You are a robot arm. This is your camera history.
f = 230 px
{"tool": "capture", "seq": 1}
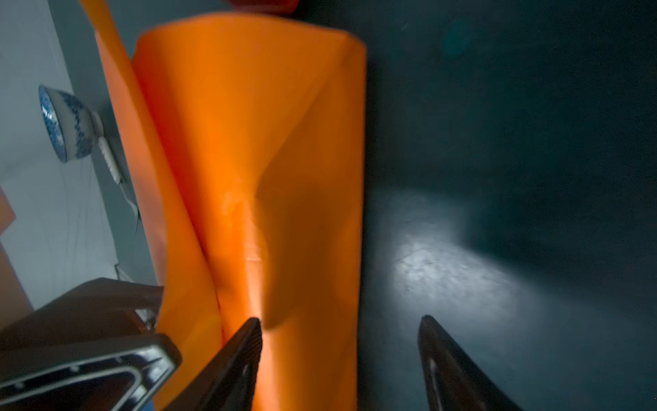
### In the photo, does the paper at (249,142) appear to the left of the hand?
Yes

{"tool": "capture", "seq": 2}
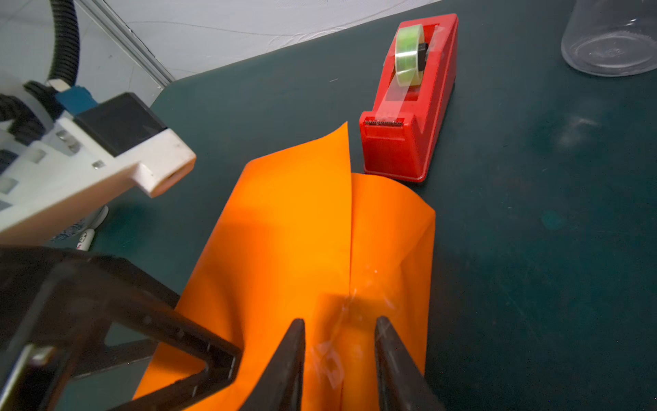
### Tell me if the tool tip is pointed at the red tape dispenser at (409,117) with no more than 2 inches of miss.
No

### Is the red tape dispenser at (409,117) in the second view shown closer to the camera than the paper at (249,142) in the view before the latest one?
No

